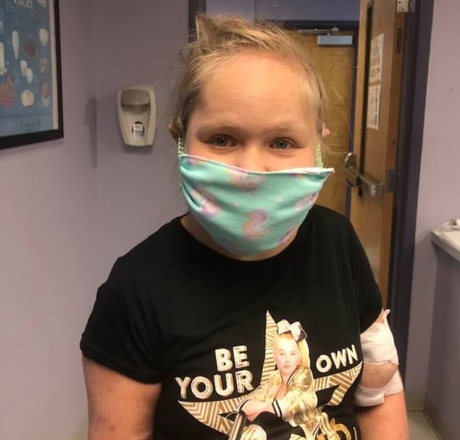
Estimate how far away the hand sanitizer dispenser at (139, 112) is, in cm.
221.3
